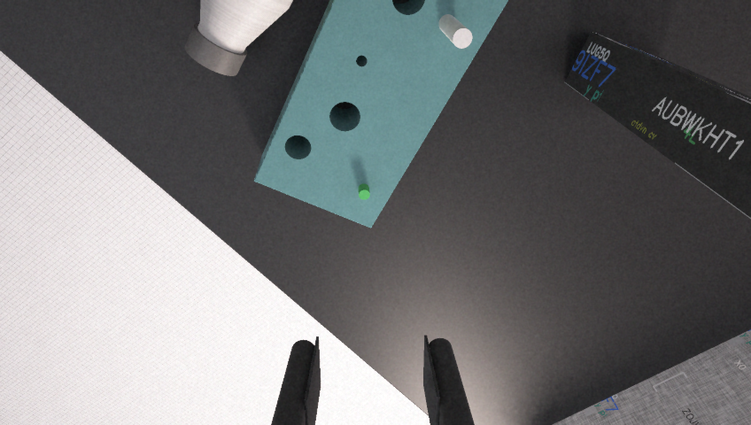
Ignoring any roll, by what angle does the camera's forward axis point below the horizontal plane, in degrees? 59
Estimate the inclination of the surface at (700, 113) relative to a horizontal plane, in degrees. 90
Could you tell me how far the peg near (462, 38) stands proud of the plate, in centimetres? 3.7
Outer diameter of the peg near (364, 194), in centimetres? 0.7
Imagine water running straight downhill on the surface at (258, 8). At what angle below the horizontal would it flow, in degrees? 35
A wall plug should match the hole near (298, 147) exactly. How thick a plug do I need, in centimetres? 1.5
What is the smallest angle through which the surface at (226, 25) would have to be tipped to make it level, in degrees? 20
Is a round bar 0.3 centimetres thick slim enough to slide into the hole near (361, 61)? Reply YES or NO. YES
